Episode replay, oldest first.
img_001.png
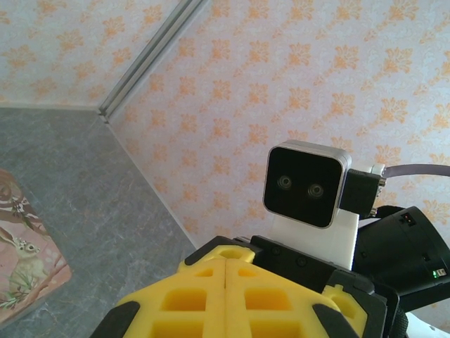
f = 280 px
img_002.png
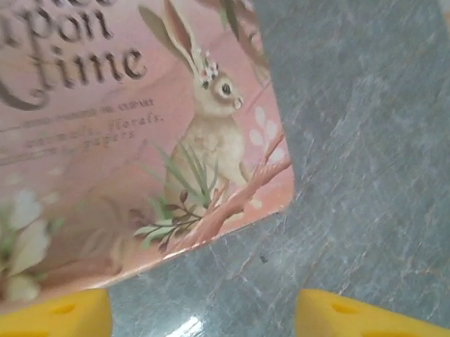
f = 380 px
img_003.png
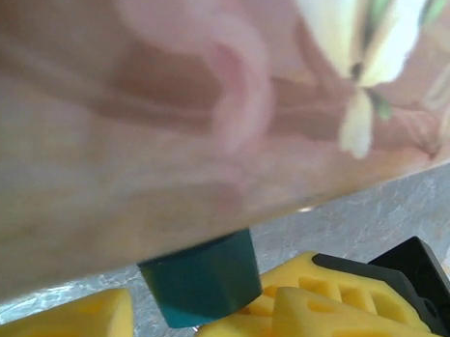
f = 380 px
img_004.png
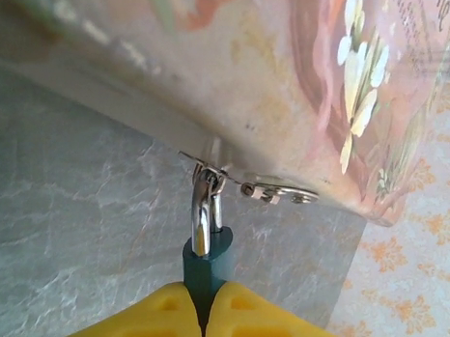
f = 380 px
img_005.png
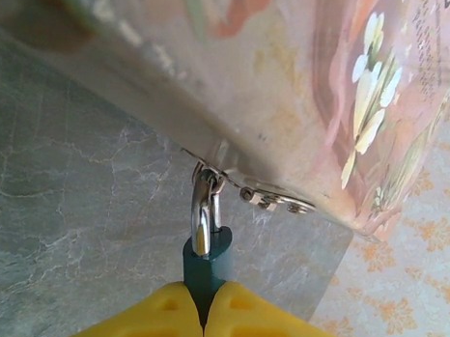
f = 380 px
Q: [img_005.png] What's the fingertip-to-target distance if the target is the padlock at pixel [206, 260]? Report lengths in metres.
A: 0.012 meters
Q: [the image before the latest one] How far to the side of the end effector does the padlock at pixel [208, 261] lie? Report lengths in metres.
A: Right by 0.001 meters
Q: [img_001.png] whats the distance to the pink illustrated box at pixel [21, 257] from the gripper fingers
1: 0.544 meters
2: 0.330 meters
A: 2
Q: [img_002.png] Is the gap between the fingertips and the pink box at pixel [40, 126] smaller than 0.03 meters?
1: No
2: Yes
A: 1
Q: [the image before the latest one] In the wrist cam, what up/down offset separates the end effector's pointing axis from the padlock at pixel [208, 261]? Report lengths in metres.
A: Up by 0.014 meters
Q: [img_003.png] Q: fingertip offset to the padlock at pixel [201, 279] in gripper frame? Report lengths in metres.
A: Left by 0.000 meters, up by 0.016 meters, back by 0.008 meters
